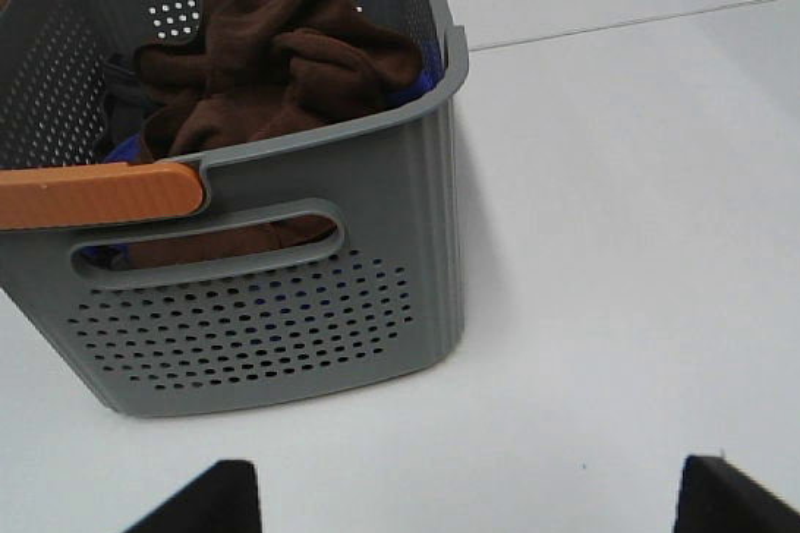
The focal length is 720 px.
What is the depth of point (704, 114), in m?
0.614
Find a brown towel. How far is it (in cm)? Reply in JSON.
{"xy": [271, 66], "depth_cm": 45.1}
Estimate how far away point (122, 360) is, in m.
0.383
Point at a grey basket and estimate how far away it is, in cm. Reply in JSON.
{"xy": [356, 308], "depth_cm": 38.0}
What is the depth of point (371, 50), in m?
0.475
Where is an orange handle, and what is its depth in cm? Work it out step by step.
Pixel: (106, 194)
Edge pixels: (99, 164), (102, 222)
Size in the image = sqrt((102 - 99)**2 + (222 - 164)**2) = 58 px
Actual size ~ 2.3 cm
Depth = focal length * actual size / size in the image = 720 * 2.3 / 58 = 28.6 cm
